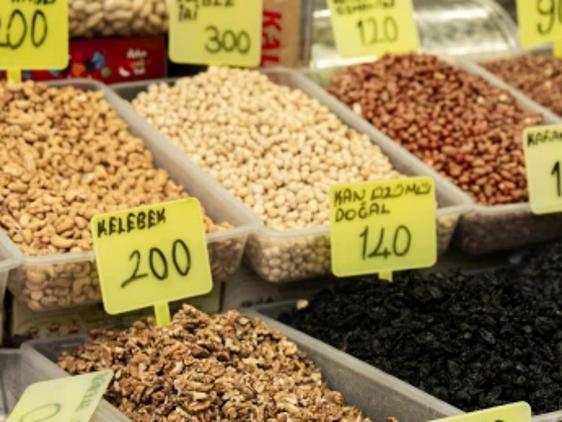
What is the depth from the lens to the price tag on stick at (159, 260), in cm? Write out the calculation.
Edges: (143, 206), (163, 324)
Physical size across the line of sight ≈ 16.6 cm
Size in pixels = √((163 − 143)² + (324 − 206)²) = 120 px
Focal length ≈ 1240 px
Depth = focal length × physical size / size in pixels = 1240 × 16.6 / 120 = 171.5 cm
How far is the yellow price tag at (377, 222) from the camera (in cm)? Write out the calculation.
Edges: (329, 227), (437, 227)
Physical size across the line of sight ≈ 17.0 cm
Size in pixels = 437 − 329 = 108 px
Depth = focal length × physical size / size in pixels = 1240 × 17.0 / 108 = 195.2 cm
